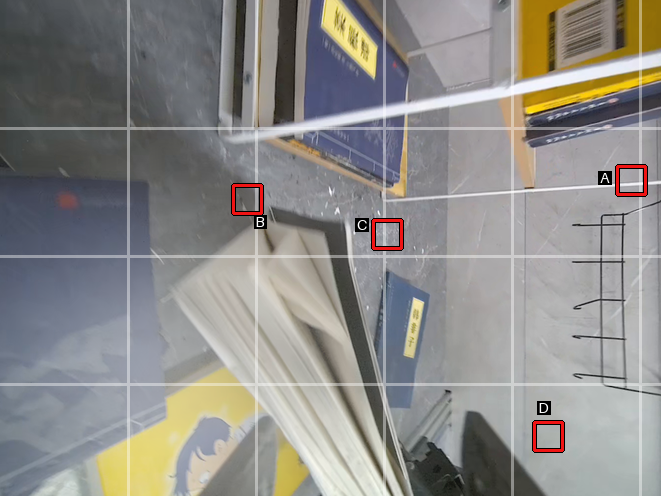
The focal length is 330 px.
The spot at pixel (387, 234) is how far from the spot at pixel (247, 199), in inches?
11.0 in
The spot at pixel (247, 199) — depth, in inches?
11.3 in
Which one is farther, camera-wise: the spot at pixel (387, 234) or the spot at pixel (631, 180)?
the spot at pixel (631, 180)
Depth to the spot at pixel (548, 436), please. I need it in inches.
28.1 in
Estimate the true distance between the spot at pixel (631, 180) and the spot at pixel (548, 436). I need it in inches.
22.4 in
